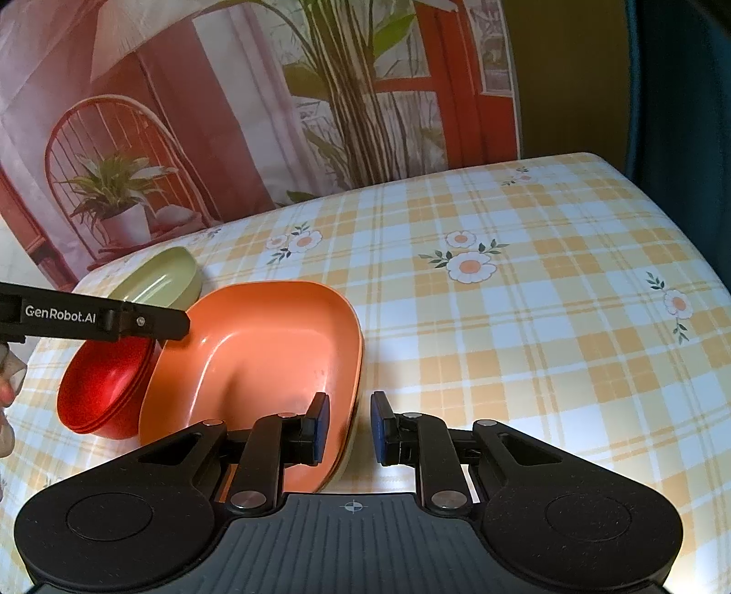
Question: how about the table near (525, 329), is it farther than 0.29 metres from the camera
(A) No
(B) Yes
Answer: (A) No

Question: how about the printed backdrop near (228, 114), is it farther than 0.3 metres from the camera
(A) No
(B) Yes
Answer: (B) Yes

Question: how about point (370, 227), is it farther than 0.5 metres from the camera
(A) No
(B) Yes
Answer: (A) No

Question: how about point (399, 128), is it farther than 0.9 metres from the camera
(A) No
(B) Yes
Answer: (A) No

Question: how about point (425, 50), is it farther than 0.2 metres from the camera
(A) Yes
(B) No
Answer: (A) Yes

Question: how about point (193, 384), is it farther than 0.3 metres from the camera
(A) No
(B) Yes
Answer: (A) No

